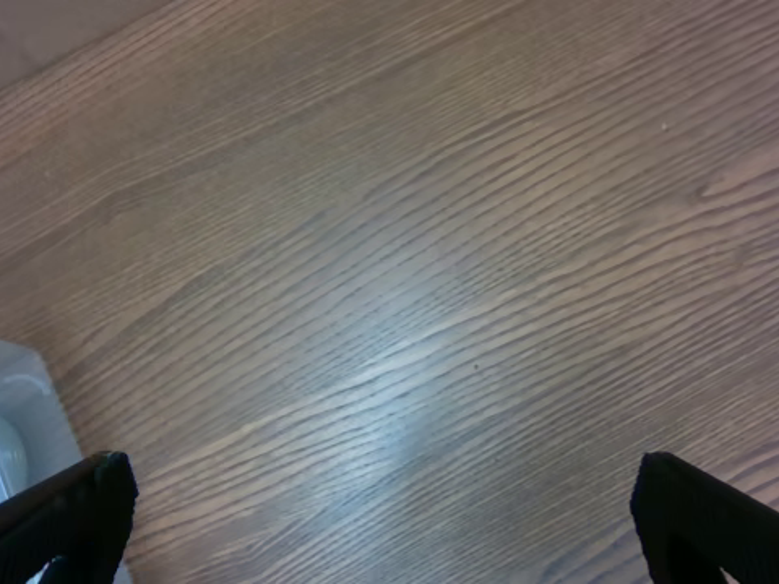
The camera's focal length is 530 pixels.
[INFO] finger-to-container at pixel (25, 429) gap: 328 mm
